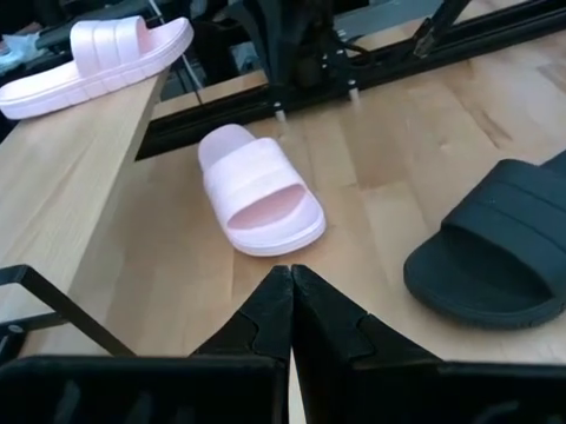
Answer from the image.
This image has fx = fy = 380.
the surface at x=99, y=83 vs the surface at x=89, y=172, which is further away The surface at x=99, y=83 is further.
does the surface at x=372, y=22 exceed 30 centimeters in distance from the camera yes
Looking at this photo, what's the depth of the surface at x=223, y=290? Its depth is about 36.5 centimeters.
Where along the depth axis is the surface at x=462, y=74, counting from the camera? That's 51.2 centimeters.
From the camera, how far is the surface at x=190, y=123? The surface at x=190, y=123 sits about 60.2 centimeters away.
